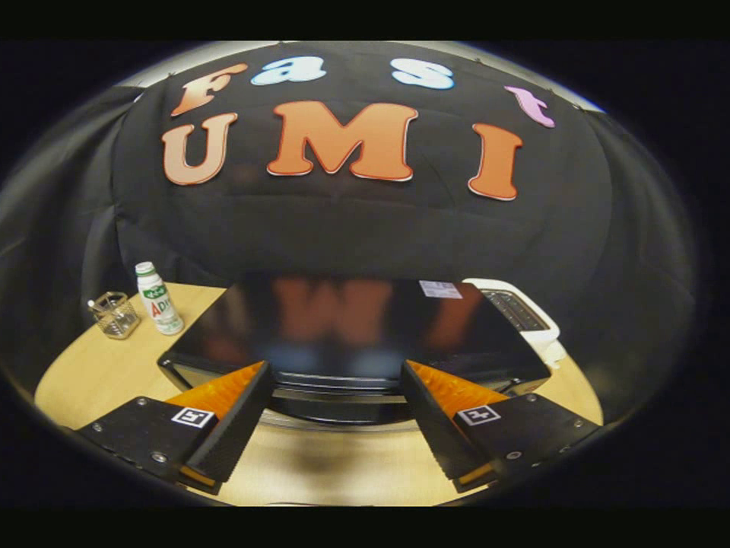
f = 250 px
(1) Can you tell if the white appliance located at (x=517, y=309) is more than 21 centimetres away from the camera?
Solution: Yes
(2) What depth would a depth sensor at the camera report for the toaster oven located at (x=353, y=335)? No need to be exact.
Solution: Around 24 centimetres
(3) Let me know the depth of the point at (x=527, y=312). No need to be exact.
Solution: Around 43 centimetres
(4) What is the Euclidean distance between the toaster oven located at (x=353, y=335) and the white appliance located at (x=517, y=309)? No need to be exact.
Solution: Around 38 centimetres
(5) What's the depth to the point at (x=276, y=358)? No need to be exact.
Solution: Around 19 centimetres
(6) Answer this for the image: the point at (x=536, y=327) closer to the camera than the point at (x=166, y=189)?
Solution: Yes
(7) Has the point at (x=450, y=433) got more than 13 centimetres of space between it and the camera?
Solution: No
